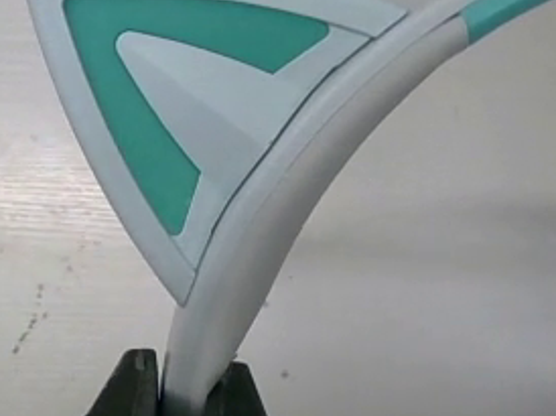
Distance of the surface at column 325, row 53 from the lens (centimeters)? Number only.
11.9
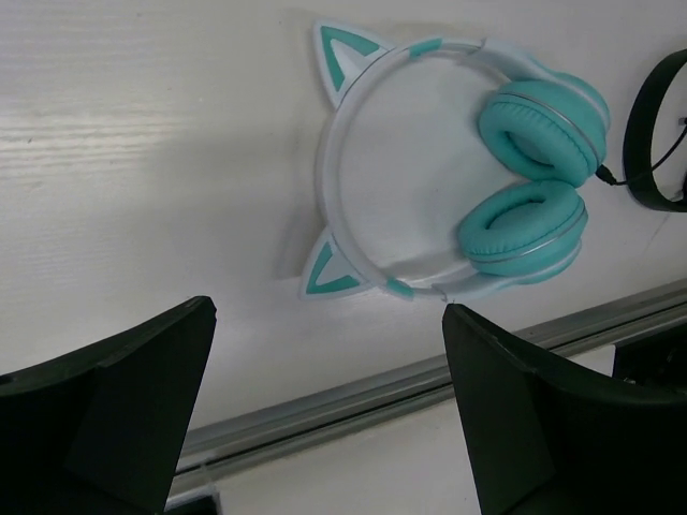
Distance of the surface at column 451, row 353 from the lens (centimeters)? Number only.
13.8
